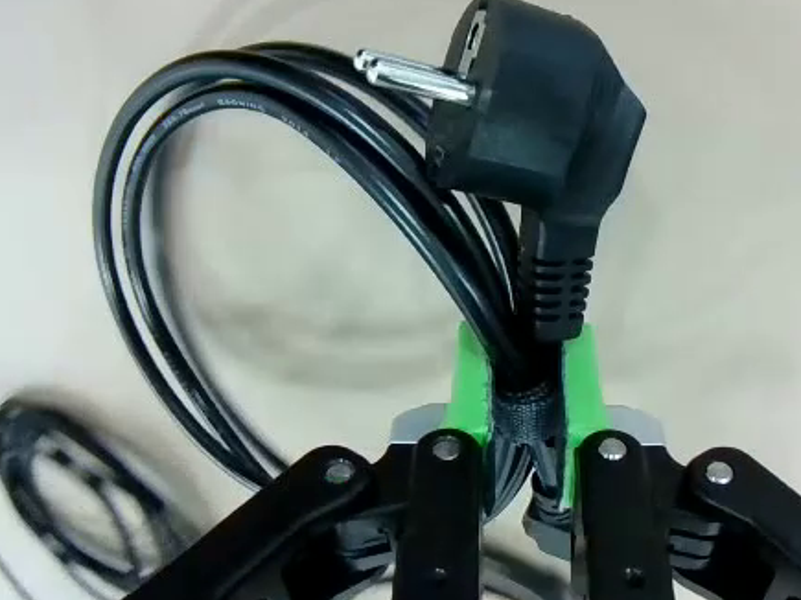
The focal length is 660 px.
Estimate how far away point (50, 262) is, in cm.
22.5
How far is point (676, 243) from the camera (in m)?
0.210
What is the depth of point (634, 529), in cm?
9.0
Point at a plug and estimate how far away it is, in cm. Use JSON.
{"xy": [538, 120], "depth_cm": 11.3}
